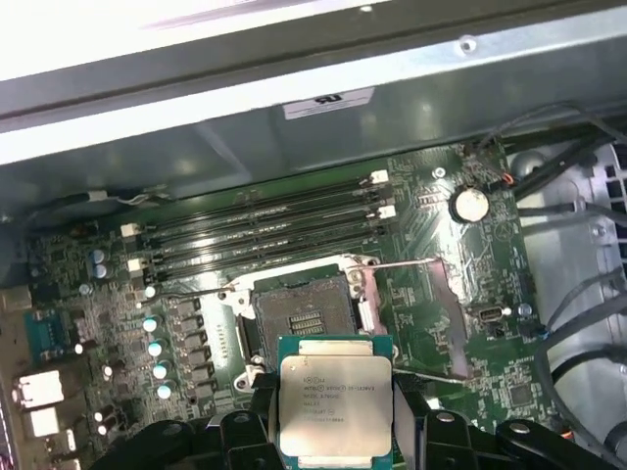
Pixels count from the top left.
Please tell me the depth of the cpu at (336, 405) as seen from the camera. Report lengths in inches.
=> I'd say 5.5 in.
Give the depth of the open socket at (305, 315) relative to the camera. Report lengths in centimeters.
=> The open socket at (305, 315) sits about 23.8 cm away.
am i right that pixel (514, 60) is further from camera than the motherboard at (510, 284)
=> No
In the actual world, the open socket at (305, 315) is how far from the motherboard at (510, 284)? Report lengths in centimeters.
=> About 13.0 cm apart.
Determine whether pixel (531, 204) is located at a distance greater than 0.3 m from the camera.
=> No
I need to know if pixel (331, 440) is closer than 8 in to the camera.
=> Yes
